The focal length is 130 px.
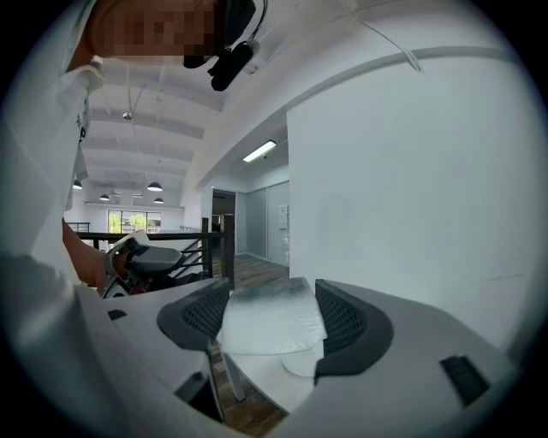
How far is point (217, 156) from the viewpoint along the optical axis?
6.286 feet

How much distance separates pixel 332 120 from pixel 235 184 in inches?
167.73

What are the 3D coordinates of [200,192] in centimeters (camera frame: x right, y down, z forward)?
(-239.7, -80.5, 381.5)

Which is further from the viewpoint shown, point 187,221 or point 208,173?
point 187,221

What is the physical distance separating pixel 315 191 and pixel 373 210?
34.3cm

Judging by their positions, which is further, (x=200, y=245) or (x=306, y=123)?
(x=200, y=245)

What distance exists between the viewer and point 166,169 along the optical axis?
180.28 inches

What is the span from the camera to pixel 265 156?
10.142 ft

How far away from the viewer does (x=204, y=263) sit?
63.26 inches

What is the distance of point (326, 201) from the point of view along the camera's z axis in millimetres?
696

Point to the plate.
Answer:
[300,364]

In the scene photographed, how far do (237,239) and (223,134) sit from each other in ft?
12.58

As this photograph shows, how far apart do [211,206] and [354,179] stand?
13.956ft

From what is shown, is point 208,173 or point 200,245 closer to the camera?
point 208,173

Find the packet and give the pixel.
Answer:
(271,319)

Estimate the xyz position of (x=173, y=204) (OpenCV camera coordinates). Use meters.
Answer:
(-6.025, -0.810, 6.495)

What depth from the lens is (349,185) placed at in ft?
1.96

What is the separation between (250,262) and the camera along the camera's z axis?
13.295ft

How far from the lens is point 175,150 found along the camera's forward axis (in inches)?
141.77
